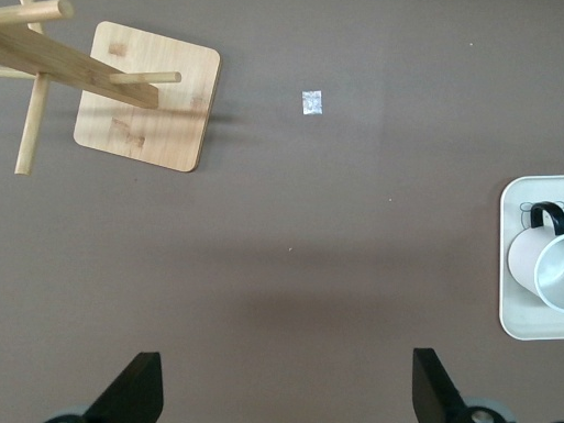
The gripper-frame move from the fingertips to the small white scrap at (311, 101) is 3 mm right, 153 mm up and 398 mm forward.
For the jaws to point directly at the black handle, the camera frame direction is up.
For alignment with the black handle, the direction of travel is right.
The axial distance from the jaws to the black handle is 328 mm.
